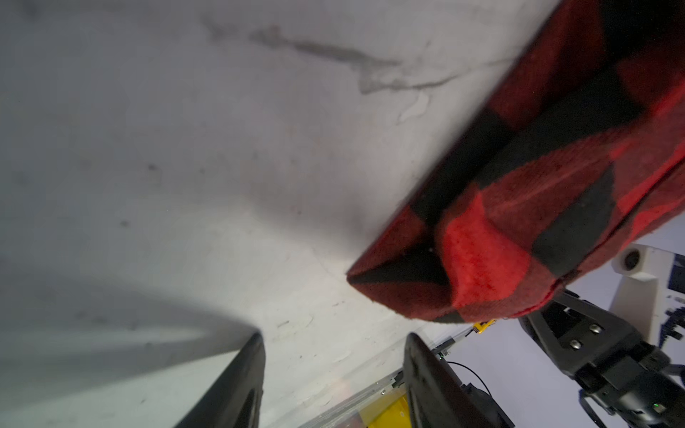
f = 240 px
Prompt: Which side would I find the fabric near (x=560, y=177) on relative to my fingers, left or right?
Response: Right.

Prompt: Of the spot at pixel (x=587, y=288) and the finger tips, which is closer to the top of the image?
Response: The spot at pixel (x=587, y=288).

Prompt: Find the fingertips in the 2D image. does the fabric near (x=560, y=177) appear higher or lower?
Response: Higher.

